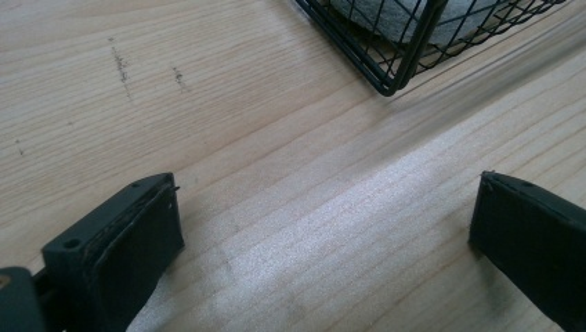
Tell me how far into the scene point column 510, row 302 sits, measured from the camera. Answer in m.
Answer: 0.090
Which of point column 227, row 32 and point column 550, row 234 is the camera farther from?
Answer: point column 227, row 32
What depth would a depth sensor at the camera report for point column 530, row 150? Answer in m.
Answer: 0.113
In three-dimensional space, how far apart are point column 319, row 20 and point column 299, row 292? Answer in m.
Answer: 0.115
Looking at this photo, what's the depth of point column 299, row 292? Answer in m.
Answer: 0.092
Depth to point column 362, row 161, please. Answer in m.
Answer: 0.112
Find the distance between point column 550, row 234 and point column 227, row 32. Answer in m.
Answer: 0.141
How far back from the lens is point column 319, row 20? Answer in m.
Answer: 0.137
